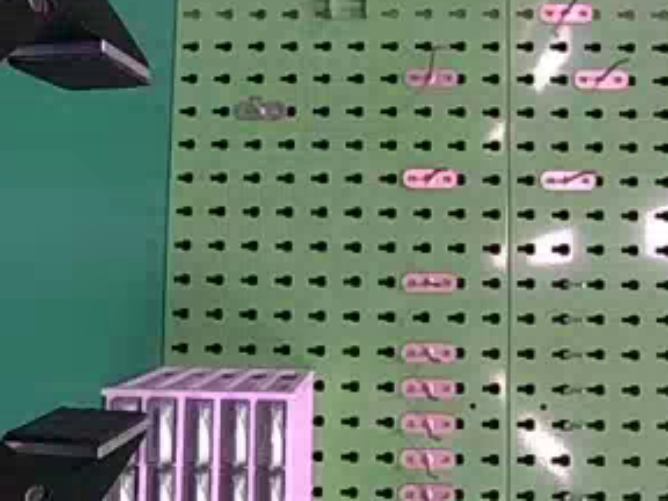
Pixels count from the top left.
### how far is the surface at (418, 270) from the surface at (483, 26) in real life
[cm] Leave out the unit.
37

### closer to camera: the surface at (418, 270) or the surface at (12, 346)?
surface at (12, 346)

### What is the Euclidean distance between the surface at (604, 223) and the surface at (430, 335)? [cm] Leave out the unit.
30

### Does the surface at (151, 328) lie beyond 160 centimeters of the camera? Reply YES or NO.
NO

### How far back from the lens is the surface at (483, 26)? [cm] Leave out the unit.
71

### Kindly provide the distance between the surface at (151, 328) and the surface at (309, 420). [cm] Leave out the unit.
25

